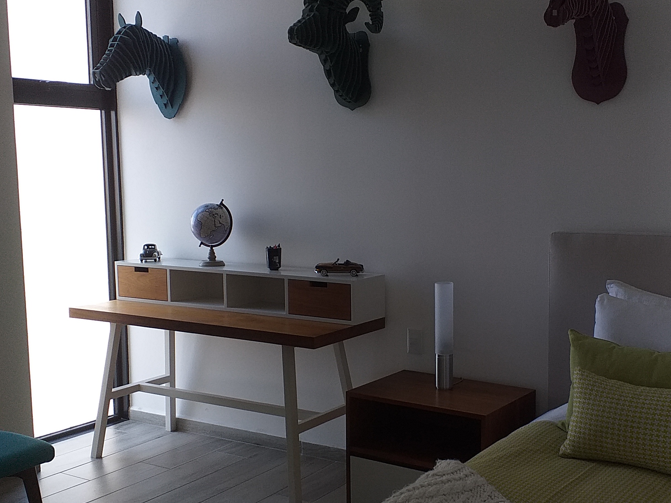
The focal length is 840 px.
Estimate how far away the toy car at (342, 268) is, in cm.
380.4
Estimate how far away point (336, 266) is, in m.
3.77
